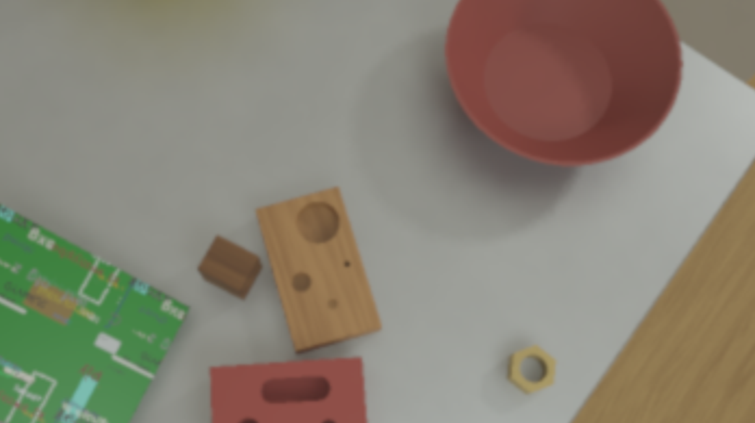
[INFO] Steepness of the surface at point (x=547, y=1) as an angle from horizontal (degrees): 52
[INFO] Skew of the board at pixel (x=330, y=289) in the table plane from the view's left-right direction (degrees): 73
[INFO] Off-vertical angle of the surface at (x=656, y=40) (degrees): 36
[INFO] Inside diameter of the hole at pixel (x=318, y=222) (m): 0.027
